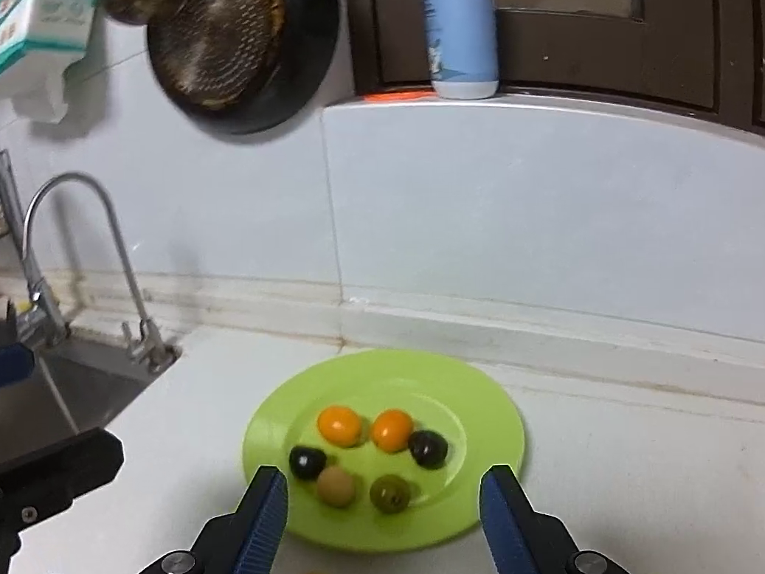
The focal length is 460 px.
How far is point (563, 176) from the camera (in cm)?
33.4
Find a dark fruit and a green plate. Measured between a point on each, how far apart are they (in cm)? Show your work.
Dark fruit: at (428, 446), depth ≈ 32.1 cm
Green plate: at (448, 397), depth ≈ 39.0 cm
Difference in the image plane ≈ 3.8 cm
Depth difference = 39.0 - 32.1 = 6.9 cm
Total distance = √(difference in the image plane² + depth difference²) = √(3.8² + 6.9²) = 7.9 cm
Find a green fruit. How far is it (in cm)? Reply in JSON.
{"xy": [391, 493], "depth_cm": 28.8}
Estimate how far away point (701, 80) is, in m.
0.28
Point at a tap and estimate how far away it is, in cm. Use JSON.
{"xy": [149, 350], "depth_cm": 48.7}
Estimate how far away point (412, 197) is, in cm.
39.3
